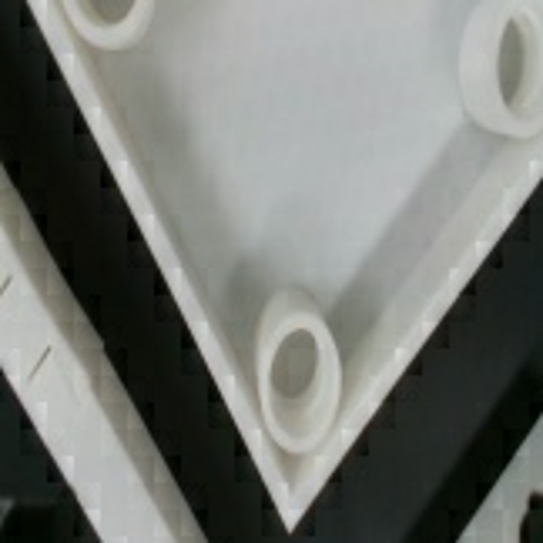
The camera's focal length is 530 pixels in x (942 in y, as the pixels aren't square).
Q: distance the tabletop at column 289, row 129 and point column 15, row 209
Give it in millimetres. Answer in a sentence.
A: The distance is about 111 millimeters.
Q: Camera distance of the white strip at column 38, row 363 in millimetres? Answer in a sentence.
A: That's 200 millimeters.
Q: Point column 15, row 209: more than 100 millimeters from the lens or not?
A: yes
Q: For the log: distance between point column 420, row 460 and the white strip at column 38, row 363 in millimetres? Tell me briefly.
A: Around 168 millimeters, point to point.
Q: What is the Euclidean distance between point column 313, row 159 and point column 196, row 243 in millimetres? Tell me briefly.
A: Somewhere around 54 millimeters.
Q: Find the distance between point column 480, row 115 and the camera. Give it in millimetres. Tell me briefly.
A: 221 millimeters or so.
Q: Please compute the straight-line distance between point column 350, row 58 and point column 410, row 11. Give it in millimetres. Tell me briefly.
A: Approximately 28 millimeters.
Q: So how far away from us is the tabletop at column 289, row 129 in this picture in millimetres? Tell me briefly.
A: About 223 millimeters.
